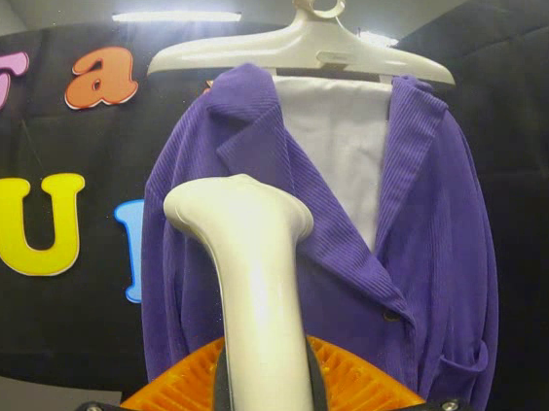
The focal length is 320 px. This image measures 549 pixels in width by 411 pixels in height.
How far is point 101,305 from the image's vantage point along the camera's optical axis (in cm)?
73.2

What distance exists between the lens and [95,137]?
0.78m

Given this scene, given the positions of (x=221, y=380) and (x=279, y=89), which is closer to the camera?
(x=221, y=380)

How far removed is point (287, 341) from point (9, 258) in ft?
2.94

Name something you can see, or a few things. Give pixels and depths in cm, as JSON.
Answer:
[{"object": "cream plastic garment steamer", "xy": [261, 326], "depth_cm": 11.4}, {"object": "hanging purple corduroy jacket", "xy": [416, 227], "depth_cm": 29.0}]

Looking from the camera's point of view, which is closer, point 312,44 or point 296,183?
point 296,183

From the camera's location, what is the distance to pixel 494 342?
30.9 cm

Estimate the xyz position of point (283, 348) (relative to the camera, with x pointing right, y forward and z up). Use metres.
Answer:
(0.004, 0.107, -0.061)

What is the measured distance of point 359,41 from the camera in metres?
0.34

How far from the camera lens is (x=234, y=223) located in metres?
0.15

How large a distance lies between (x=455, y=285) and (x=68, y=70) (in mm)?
1116

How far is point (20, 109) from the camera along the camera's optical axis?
0.68m

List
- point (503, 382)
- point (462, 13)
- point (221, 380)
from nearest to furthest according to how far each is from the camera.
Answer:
point (221, 380) < point (503, 382) < point (462, 13)

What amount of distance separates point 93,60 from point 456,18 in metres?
1.17

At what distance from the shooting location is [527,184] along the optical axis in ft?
1.95

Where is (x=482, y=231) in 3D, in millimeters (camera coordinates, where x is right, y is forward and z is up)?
(244, 317, -36)

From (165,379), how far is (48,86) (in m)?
1.03

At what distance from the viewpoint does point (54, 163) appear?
725 mm
